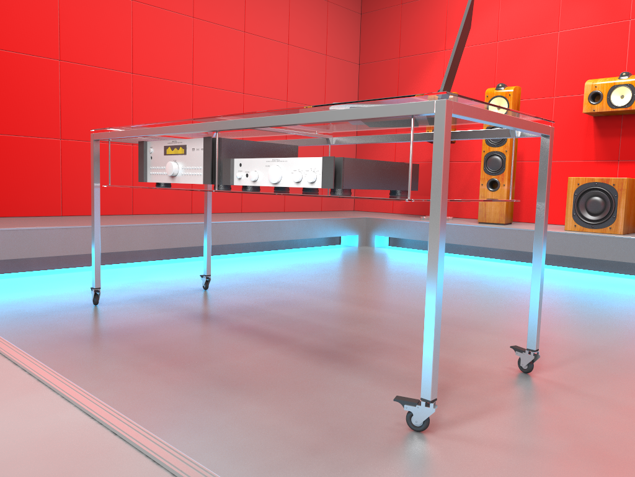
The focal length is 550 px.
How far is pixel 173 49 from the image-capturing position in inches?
162

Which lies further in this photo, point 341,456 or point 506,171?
point 506,171

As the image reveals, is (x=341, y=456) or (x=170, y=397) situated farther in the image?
(x=170, y=397)

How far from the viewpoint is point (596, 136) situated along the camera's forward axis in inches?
162

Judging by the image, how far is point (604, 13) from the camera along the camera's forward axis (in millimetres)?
4047

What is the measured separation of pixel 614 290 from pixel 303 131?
6.62 feet

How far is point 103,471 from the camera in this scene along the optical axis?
1.57ft

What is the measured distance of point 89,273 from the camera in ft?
9.61

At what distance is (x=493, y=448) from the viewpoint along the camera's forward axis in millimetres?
1081

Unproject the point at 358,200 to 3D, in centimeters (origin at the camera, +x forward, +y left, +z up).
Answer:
(574, -42, 40)

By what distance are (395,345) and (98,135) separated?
1332mm

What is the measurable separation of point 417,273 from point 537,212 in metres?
1.82

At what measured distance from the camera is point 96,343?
169 cm

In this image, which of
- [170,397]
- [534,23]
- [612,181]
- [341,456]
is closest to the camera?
[341,456]

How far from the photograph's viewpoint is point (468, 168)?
486 cm

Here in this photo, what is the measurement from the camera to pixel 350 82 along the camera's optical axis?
5577 mm

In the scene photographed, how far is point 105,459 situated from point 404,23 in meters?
5.35

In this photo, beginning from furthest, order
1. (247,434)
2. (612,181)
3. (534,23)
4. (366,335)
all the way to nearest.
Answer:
(534,23) > (612,181) > (366,335) > (247,434)

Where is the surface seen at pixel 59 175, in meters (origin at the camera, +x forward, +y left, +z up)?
(3.59, 1.69, 0.41)

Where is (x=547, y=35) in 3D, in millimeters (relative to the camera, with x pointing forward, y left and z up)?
(4336, -1817, 1596)

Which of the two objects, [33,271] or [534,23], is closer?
[33,271]

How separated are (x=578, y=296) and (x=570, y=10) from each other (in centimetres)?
261

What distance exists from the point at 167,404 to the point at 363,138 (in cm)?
107
